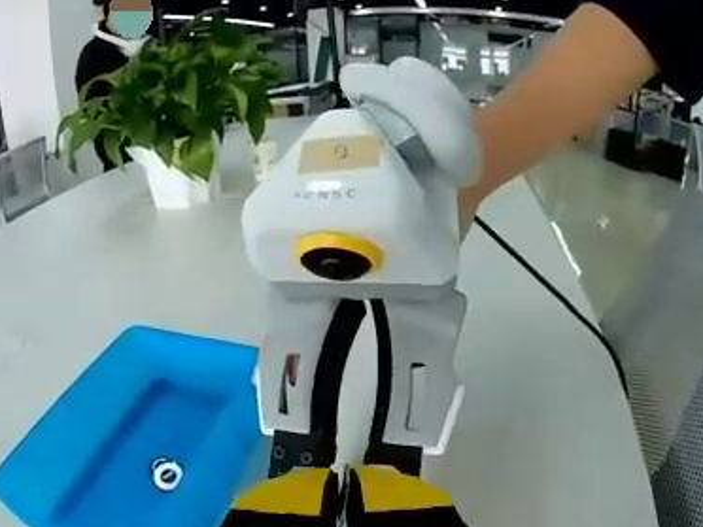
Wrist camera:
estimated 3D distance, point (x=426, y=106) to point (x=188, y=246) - 18.4 inches
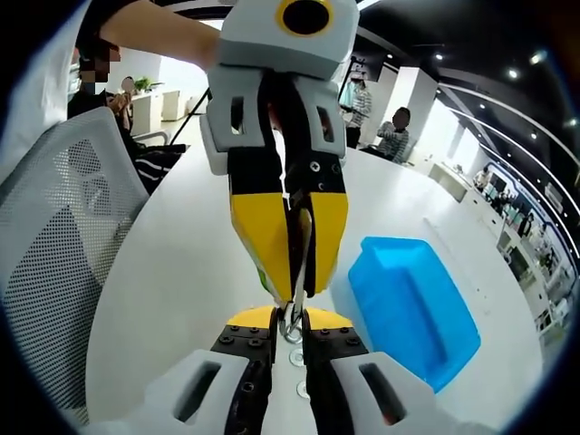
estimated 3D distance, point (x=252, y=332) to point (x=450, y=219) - 26.5 inches
